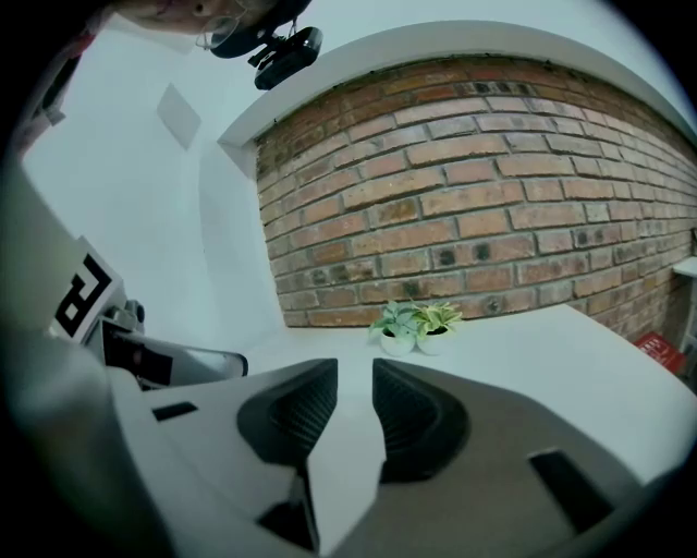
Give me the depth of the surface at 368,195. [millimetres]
Approx. 358 mm

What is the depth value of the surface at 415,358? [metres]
Approx. 0.254 m

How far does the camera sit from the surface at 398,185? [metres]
Approx. 0.329 m

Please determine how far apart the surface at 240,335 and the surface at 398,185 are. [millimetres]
Approx. 559 mm

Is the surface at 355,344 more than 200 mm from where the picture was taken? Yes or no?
Yes

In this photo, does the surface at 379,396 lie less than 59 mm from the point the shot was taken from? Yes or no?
No

